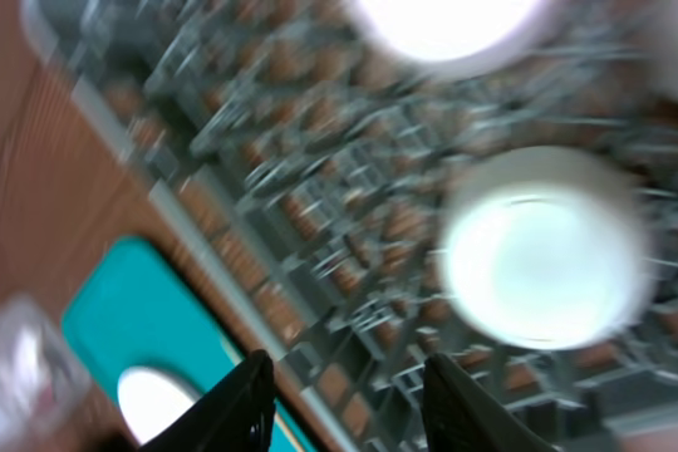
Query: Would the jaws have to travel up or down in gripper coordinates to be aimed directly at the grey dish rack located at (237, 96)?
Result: up
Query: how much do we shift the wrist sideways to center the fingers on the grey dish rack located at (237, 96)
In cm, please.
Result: left: 9.7 cm
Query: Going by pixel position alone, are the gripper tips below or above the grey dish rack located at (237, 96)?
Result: below
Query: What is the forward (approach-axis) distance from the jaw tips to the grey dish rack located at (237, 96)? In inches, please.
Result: 11.6 in
